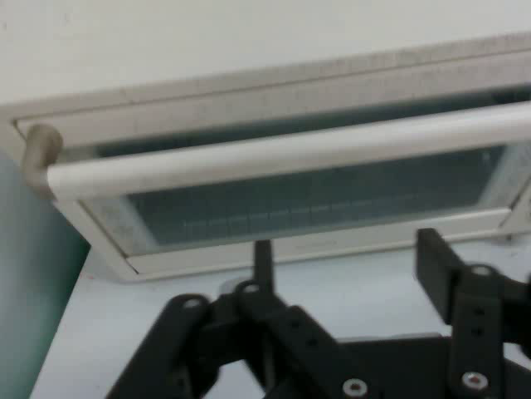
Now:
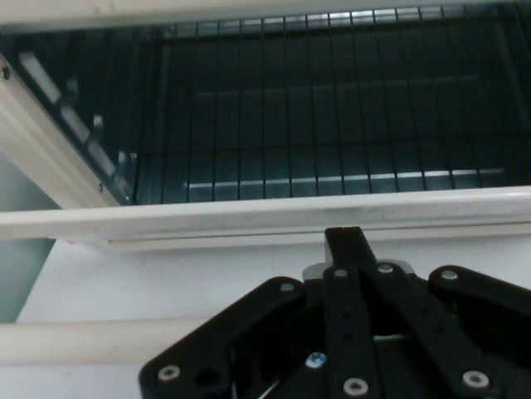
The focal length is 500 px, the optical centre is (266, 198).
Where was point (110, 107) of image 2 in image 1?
hidden
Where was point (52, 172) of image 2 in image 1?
[86, 226]
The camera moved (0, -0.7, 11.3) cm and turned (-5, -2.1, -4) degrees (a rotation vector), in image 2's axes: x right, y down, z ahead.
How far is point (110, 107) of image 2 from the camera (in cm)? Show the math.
Same point in image 1: hidden, so can't triangulate
Depth by eye ≈ 40.1 cm
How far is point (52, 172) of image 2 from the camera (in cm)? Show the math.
Same point in image 1: (86, 226)
Lens distortion: small
Without the rotation = (86, 226) rotated by (5, 2.1, 4) degrees = (106, 170)
Parallax in x = 106 - 52 = 54 px
Pixels from centre = 106 - 266 = -160 px
Depth = (focal length * move right - pixels from centre * move ahead) / parallax = (500 * 0 - (-160) * 11.3) / 54 = (0 - (-1808)) / 54 = 1808 / 54 = 33.5 cm
